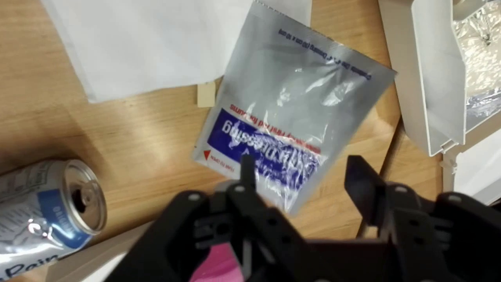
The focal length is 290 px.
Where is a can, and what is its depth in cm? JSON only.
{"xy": [35, 215], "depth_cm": 17.1}
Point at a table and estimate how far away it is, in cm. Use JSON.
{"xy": [121, 133], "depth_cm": 22.1}
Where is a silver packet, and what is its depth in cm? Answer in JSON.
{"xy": [290, 98], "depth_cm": 24.2}
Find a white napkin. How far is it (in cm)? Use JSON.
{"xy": [145, 43], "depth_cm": 18.7}
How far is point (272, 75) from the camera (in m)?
0.229
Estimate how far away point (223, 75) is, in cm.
21.9
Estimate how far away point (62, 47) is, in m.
0.174
